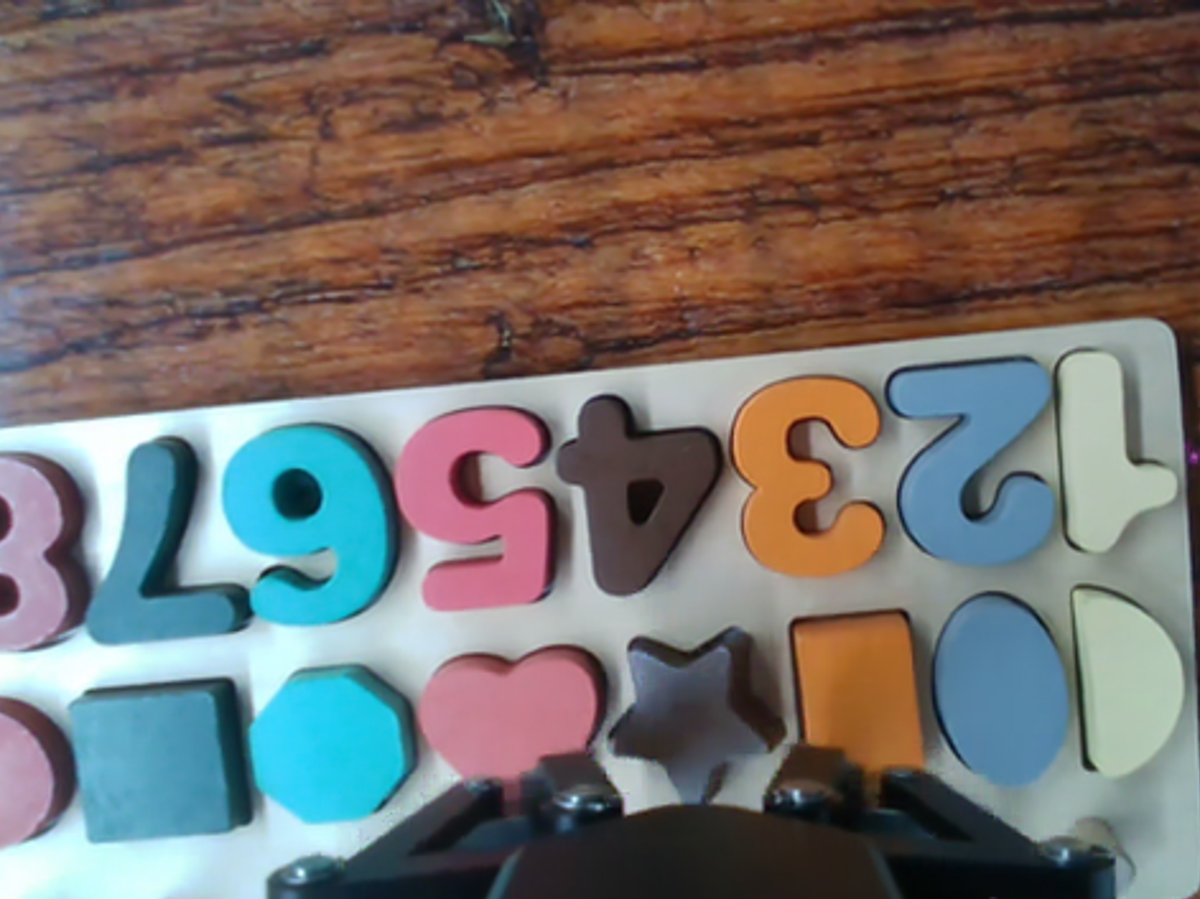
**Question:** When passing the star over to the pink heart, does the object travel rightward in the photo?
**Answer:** no

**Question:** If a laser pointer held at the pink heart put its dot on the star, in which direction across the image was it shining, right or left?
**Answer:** right

